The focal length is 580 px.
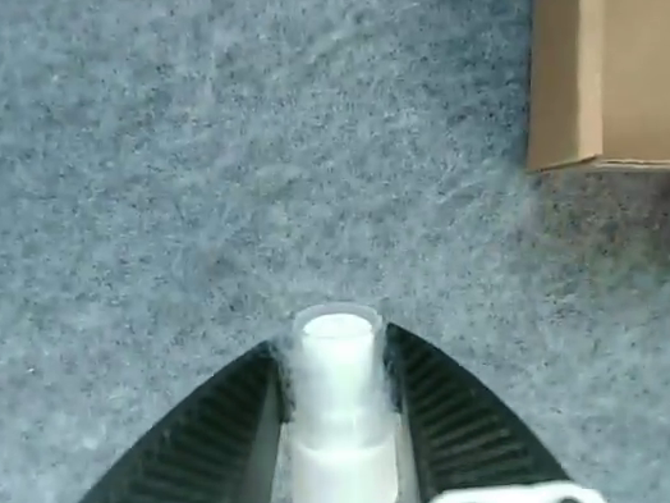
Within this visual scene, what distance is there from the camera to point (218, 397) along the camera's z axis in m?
0.11

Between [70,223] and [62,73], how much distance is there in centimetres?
4.6

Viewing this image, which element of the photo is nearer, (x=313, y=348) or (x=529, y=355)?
(x=313, y=348)

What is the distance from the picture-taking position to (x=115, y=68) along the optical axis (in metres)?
0.18

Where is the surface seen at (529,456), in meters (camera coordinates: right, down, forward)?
(0.030, 0.031, 0.089)

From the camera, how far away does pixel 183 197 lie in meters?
0.18

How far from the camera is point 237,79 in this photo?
0.18 m

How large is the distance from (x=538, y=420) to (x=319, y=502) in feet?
0.28

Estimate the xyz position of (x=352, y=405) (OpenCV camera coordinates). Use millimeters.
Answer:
(4, 32, 121)

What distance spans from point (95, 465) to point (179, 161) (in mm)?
102

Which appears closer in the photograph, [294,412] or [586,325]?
[294,412]

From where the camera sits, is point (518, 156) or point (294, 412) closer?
point (294, 412)

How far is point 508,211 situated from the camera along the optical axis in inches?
6.93

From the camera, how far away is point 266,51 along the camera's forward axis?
176 millimetres

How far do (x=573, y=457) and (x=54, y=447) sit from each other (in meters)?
0.17

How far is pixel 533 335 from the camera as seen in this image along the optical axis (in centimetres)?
17.8

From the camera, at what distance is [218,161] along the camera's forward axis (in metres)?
0.18

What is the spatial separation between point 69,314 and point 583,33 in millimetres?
165

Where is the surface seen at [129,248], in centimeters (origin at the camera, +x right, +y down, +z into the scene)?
(-6.4, -0.1, 18.2)

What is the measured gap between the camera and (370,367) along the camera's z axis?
120 millimetres

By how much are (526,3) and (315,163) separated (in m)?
0.08
